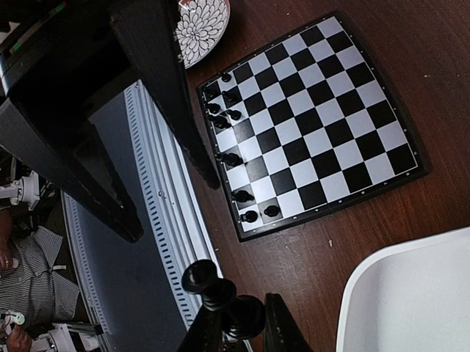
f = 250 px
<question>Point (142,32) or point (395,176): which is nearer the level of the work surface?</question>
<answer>point (395,176)</answer>
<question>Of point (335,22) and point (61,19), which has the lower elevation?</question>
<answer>point (335,22)</answer>
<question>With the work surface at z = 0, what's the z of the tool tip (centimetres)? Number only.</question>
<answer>25.4</answer>
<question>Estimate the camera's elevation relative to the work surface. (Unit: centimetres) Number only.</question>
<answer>34.0</answer>
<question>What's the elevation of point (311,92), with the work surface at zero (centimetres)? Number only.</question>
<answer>1.6</answer>
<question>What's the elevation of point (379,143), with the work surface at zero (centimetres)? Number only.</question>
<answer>1.6</answer>
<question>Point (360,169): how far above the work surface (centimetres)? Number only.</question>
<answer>1.6</answer>
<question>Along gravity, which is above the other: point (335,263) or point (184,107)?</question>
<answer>point (184,107)</answer>
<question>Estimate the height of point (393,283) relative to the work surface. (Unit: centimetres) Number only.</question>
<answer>0.0</answer>
